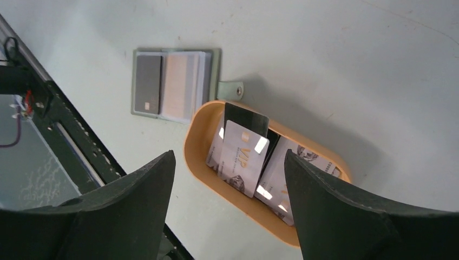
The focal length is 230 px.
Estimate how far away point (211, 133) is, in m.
0.306
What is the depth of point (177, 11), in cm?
32.7
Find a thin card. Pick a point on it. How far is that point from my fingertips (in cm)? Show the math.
Where the fingertips would meet: pixel (228, 156), depth ≈ 14.9 cm
Thin card: pixel (244, 149), depth ≈ 26.2 cm
Forward = object depth - fingertip depth = 26.2 - 14.9 = 11.3 cm
Right of the fingertips ≈ 1.6 cm
Down from the fingertips ≈ 0.4 cm
Distance = √(forward² + right² + down²) = √(11.3² + 1.6² + 0.4²) = 11.4 cm
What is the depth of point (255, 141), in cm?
24.9
